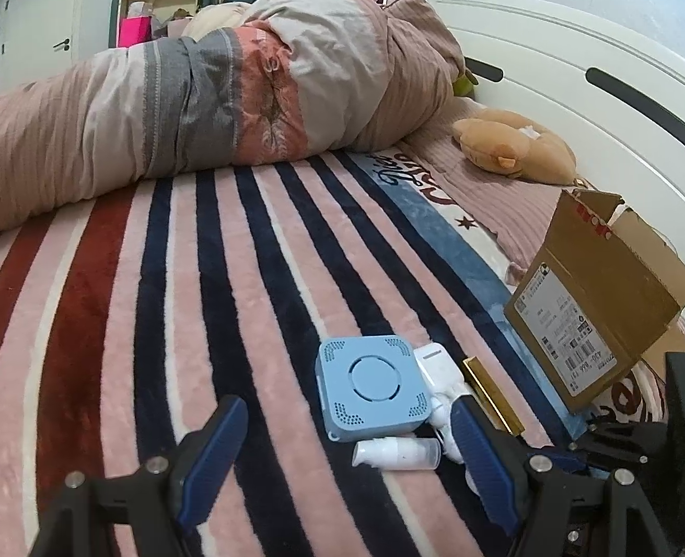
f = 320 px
(1) How far from the camera would you say the spot at (286,47) is?
Solution: Close to 41.6 centimetres.
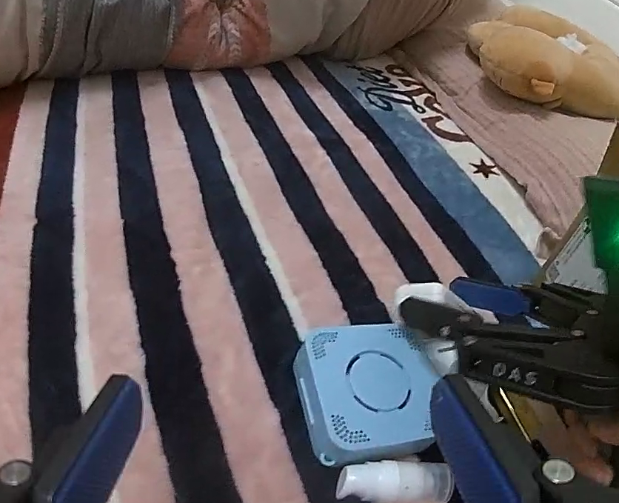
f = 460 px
(2) How far from the camera would you say the spot at (611,222) is?
Solution: Close to 16.3 centimetres.
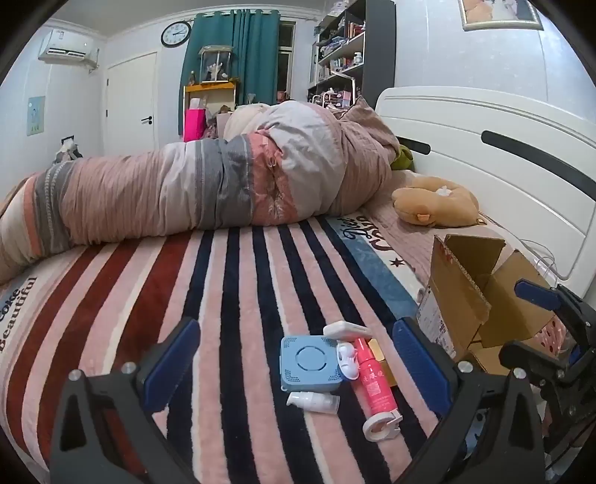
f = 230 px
(3) How far from the camera would you say the spot at (305,69) is?
Solution: Close to 223.3 centimetres.
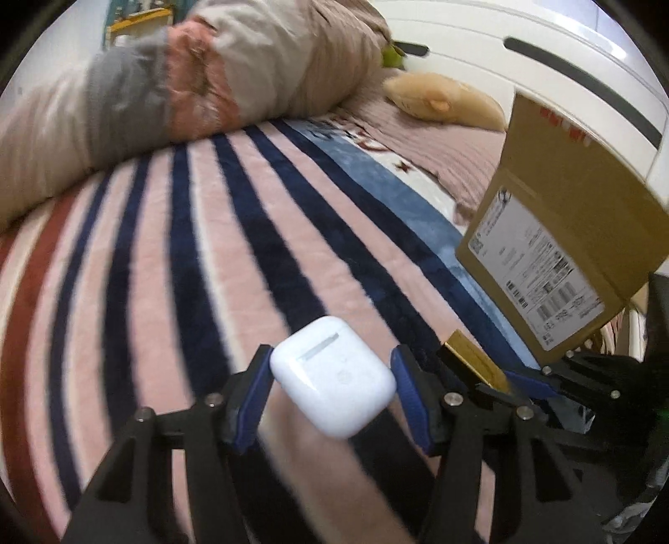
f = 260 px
(4) How far from the camera would you say the spot at (235,81) is?
Solution: Close to 30.0 centimetres.
